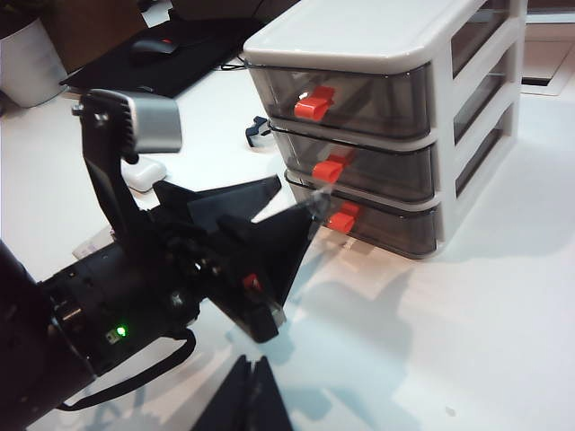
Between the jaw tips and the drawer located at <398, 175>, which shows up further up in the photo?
the drawer located at <398, 175>

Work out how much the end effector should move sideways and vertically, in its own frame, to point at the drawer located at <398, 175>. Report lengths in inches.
right: 2.9 and down: 1.4

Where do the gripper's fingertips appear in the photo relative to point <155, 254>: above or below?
below

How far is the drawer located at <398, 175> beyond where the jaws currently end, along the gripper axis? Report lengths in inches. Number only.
6.9

